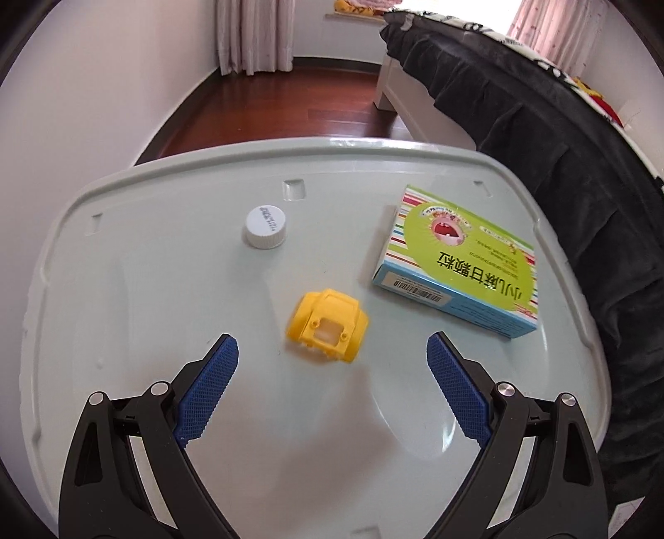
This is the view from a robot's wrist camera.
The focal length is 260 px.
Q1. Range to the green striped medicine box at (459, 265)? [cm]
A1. Approximately 16.6 centimeters.

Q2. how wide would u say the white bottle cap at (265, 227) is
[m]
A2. Approximately 0.032 meters.

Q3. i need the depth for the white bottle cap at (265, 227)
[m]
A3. Approximately 0.179 meters.

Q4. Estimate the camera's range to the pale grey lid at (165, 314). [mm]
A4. Approximately 153 millimeters.

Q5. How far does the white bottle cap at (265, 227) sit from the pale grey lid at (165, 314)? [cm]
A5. Approximately 9.9 centimeters.

